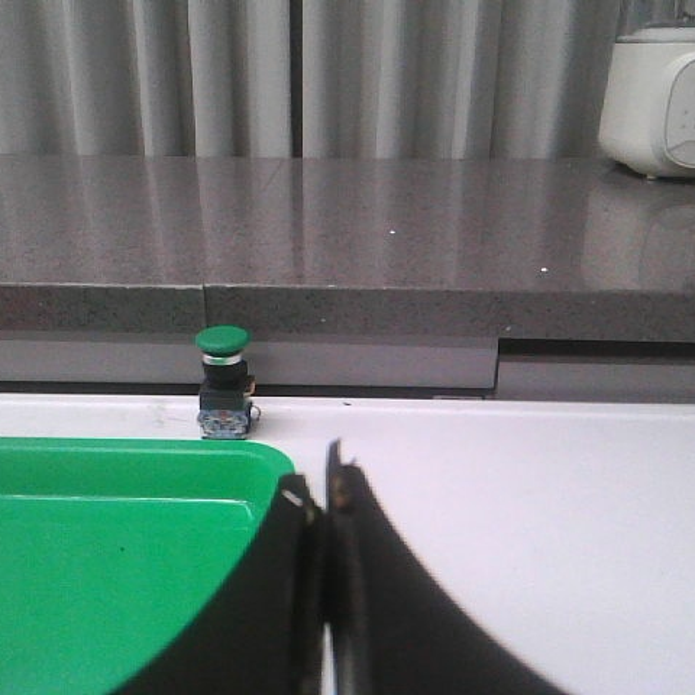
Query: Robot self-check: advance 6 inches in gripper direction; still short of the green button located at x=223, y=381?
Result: Yes
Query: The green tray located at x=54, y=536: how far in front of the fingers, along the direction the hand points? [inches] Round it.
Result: 9 inches forward.
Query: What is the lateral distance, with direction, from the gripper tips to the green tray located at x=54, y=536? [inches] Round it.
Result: Roughly 6 inches left for the green tray located at x=54, y=536.
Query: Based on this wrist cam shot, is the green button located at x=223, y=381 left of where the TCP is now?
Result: Yes
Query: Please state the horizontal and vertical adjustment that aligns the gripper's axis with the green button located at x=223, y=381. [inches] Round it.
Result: In the end effector's frame, pointing the fingers straight at the green button located at x=223, y=381 calls for a shift of 3 inches left and 5 inches down.
